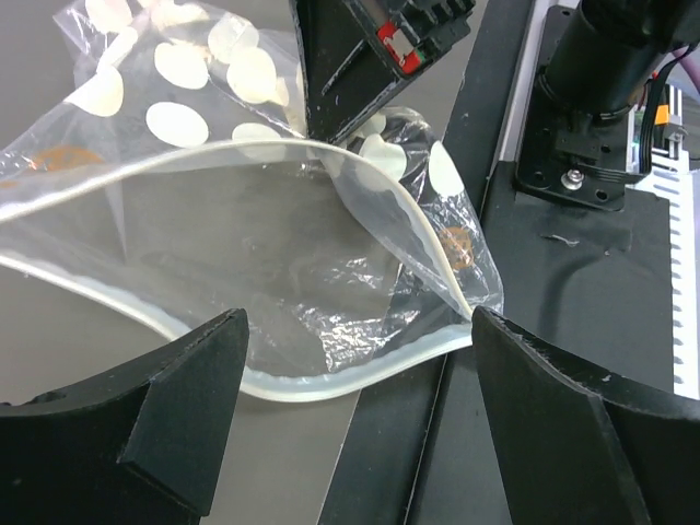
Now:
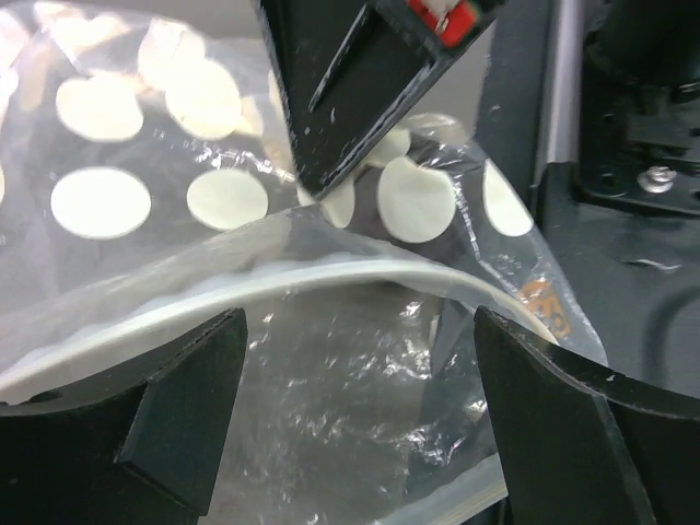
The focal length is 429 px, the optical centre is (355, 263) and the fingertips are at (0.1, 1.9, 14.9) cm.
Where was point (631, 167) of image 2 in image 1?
[557, 170]
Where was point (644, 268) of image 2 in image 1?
[556, 242]
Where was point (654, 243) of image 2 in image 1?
[565, 225]
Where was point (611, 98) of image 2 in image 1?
[551, 117]
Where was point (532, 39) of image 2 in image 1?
[501, 64]
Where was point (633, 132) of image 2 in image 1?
[560, 144]
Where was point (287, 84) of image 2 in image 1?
[308, 75]
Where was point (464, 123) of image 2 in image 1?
[426, 117]
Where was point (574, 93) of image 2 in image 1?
[524, 110]
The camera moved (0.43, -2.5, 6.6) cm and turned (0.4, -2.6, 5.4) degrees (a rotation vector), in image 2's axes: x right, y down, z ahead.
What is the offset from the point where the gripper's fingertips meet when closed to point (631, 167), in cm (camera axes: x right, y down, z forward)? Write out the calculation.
In image 1: (557, 170)
Lens distortion: small
Without the rotation = (557, 170) rotated by (-0.4, 2.6, -5.4) degrees = (571, 151)
Parallax in x = 571 - 631 = -60 px
Pixels from centre = 571 - 355 = 216 px
Depth = (focal length * move right - pixels from centre * move ahead) / parallax = (429 * 0.43 - 216 * 6.6) / (-60) = (184.47 - 1425.6) / (-60) = -1241.13 / (-60) = 20.7 cm
Right of the camera ≈ 13.5 cm
Down from the camera ≈ -4.7 cm
From the fingertips = (right, down, depth) - fingertips = (13.5, -4.7, 20.7) - (0.1, 1.9, 14.9) = (13.4, -6.6, 5.8) cm
Is that point where the fingertips would close? no
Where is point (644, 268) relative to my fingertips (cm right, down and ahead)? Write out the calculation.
In image 1: (556, 242)
Lens distortion: small
Without the rotation = (556, 242) rotated by (-0.4, 2.6, -5.4) degrees = (577, 224)
Parallax in x = 577 - 644 = -67 px
Pixels from centre = 577 - 355 = 222 px
Depth = (focal length * move right - pixels from centre * move ahead) / parallax = (429 * 0.43 - 222 * 6.6) / (-67) = (184.47 - 1465.2) / (-67) = -1280.73 / (-67) = 19.1 cm
Right of the camera ≈ 13.1 cm
Down from the camera ≈ 0.2 cm
From the fingertips = (right, down, depth) - fingertips = (13.1, 0.2, 19.1) - (0.1, 1.9, 14.9) = (13.0, -1.7, 4.2) cm
Is that point where the fingertips would close? no
